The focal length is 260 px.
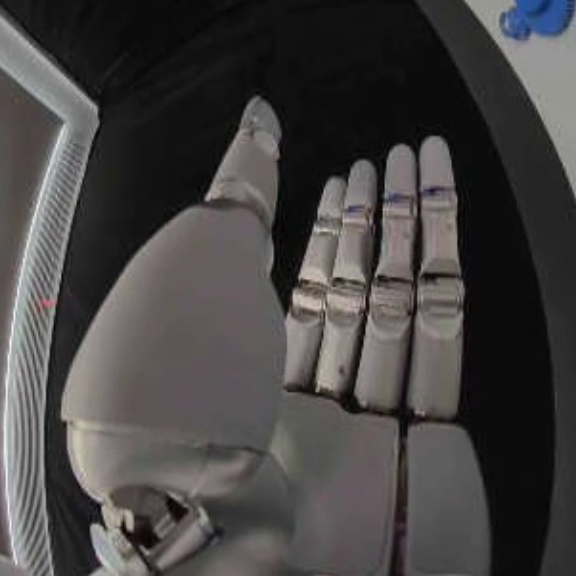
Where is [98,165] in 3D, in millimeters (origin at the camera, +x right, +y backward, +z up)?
(-1078, -1157, 533)

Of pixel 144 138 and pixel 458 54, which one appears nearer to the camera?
pixel 458 54

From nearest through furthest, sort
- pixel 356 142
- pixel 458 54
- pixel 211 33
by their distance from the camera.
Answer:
pixel 458 54 < pixel 356 142 < pixel 211 33

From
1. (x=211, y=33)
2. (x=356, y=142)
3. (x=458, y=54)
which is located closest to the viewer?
(x=458, y=54)

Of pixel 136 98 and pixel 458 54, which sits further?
pixel 136 98

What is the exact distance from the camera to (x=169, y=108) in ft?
3.201

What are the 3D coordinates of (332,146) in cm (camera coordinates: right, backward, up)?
(12.8, -67.6, 31.2)

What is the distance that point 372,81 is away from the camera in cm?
65.1

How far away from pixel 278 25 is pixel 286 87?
0.948ft

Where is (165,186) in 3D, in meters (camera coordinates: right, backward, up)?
(-0.476, -0.905, 0.310)

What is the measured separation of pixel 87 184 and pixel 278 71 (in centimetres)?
122.9

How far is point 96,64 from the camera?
1.017 metres

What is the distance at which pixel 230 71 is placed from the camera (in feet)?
2.837

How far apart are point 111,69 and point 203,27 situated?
0.648 meters

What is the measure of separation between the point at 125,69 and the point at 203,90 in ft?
2.454

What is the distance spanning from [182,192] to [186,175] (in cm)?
5.6

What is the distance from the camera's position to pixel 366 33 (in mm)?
671

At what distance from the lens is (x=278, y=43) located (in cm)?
79.4

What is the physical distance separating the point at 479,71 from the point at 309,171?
0.520m

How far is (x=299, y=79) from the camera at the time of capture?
2.434 feet

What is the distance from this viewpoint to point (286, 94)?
754 millimetres

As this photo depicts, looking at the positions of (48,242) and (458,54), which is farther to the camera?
(48,242)

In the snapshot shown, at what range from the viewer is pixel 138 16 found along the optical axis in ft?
2.833
